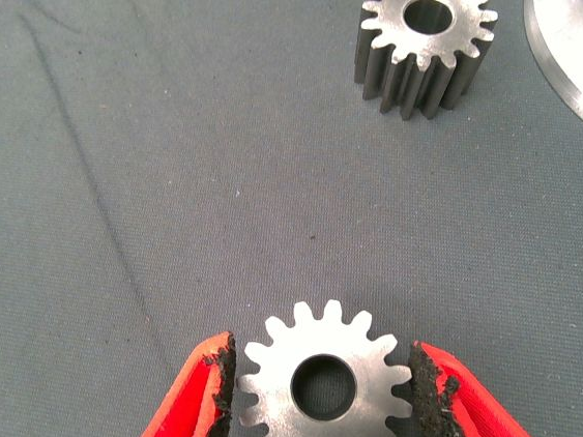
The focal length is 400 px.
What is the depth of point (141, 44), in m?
0.16
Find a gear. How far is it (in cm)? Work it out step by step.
Position in the image: (421, 49)
Opposite edges: (355, 60), (482, 60)
Apparent span = 482 − 355 = 127 px
Physical span ≈ 4.0 cm
Distance = focal length × physical span ÷ apparent span = 400 × 4.0 ÷ 127 = 12.6 cm
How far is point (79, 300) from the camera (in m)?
0.13
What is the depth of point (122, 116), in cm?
15.0
